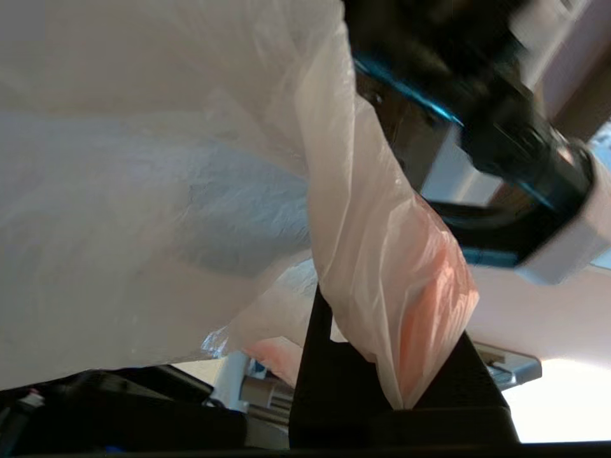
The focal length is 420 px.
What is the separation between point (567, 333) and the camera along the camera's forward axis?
1.841 m

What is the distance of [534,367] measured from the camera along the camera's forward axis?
6.993ft

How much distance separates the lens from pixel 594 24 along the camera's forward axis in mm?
831

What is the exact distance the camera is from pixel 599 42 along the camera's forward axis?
853mm

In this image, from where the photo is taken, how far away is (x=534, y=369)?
2.137m

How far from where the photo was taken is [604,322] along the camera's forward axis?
1711 mm

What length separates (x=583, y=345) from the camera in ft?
6.266

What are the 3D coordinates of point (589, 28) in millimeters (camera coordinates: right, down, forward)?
(598, -422, 840)

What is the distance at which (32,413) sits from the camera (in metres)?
0.515

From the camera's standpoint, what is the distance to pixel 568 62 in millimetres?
906
